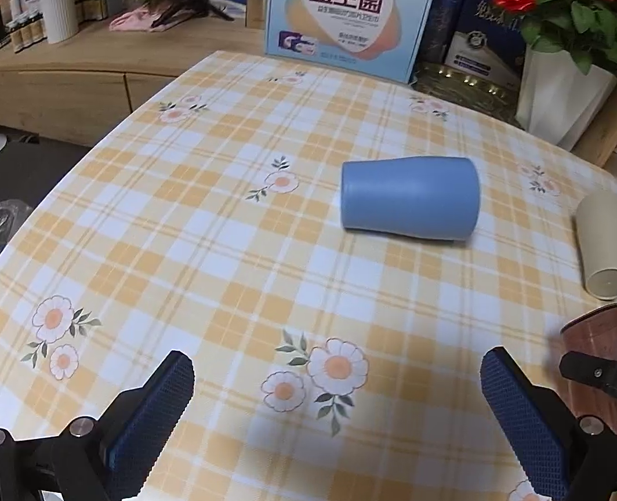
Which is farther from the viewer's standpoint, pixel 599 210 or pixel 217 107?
pixel 217 107

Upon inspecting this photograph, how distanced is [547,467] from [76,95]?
93.5 cm

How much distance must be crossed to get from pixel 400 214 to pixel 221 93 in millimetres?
302

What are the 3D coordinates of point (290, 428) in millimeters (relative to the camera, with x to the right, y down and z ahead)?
(-12, 106, 196)

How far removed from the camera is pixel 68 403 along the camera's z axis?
181 mm

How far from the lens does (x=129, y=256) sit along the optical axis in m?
0.259

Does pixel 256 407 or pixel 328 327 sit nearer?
pixel 256 407

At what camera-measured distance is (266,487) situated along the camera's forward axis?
0.171 meters

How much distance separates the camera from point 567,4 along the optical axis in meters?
0.283

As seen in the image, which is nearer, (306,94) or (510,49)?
(306,94)

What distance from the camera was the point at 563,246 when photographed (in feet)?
1.050

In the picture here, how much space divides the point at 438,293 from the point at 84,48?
91.3 centimetres

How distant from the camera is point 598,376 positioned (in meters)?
0.146

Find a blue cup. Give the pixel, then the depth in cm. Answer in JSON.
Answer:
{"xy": [410, 200], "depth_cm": 25.7}

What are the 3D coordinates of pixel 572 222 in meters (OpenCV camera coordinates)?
(0.321, -0.034, 0.348)

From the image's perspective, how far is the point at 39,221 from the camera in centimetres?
26.9

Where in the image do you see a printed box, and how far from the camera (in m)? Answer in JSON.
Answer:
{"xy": [349, 9], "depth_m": 0.493}

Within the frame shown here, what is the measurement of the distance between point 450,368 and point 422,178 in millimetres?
141

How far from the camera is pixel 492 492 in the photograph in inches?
6.69
